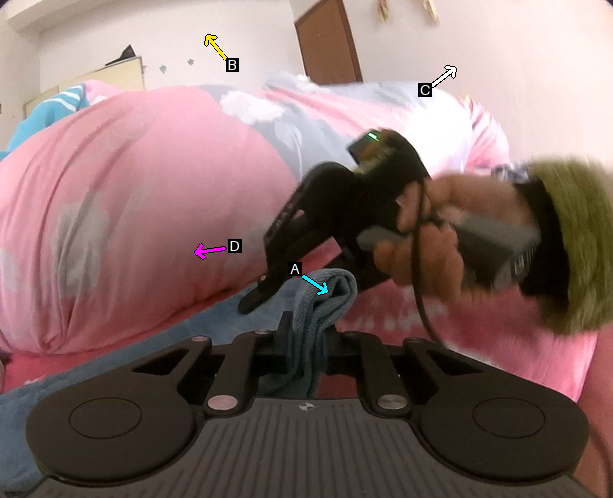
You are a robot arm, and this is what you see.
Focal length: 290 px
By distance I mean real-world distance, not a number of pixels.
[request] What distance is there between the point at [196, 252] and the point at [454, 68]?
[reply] roughly 174.3 cm
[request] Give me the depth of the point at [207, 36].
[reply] roughly 201.6 cm
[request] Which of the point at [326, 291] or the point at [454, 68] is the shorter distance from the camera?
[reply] the point at [326, 291]
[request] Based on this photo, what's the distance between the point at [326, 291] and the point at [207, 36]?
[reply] roughly 297.3 cm
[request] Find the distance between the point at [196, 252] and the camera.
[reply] roughly 26.8 cm
